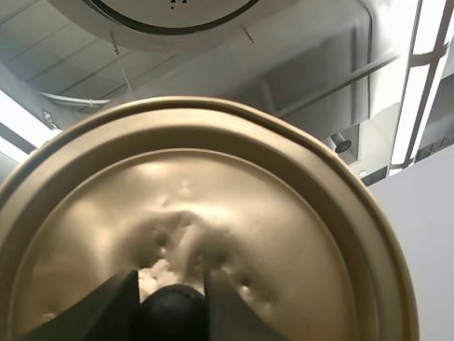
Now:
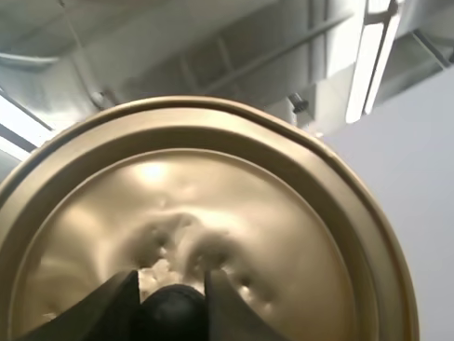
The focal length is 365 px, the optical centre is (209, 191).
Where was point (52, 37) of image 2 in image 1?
[106, 82]
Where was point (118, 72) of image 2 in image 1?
hidden
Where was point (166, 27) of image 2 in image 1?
[212, 71]
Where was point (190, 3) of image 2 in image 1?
[235, 49]
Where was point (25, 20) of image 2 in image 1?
[83, 67]
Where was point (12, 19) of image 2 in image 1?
[71, 66]
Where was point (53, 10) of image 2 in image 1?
[108, 58]
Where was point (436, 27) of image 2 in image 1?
out of view
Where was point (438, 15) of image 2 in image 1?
out of view
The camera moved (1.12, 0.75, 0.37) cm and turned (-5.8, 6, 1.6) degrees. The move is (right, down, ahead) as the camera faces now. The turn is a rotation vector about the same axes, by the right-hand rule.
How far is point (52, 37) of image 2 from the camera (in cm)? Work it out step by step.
Match in image 1: (106, 82)
Lens distortion: small
With the camera's turn undone = (106, 82) rotated by (5.8, -6, -1.6) degrees = (55, 39)
Disparity in x = 55 - 52 = 3 px, too small to triangulate
Depth by eye: about 151.7 cm
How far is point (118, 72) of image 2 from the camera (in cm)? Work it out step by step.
Match in image 1: hidden, so can't triangulate
Depth by eye: about 173.5 cm
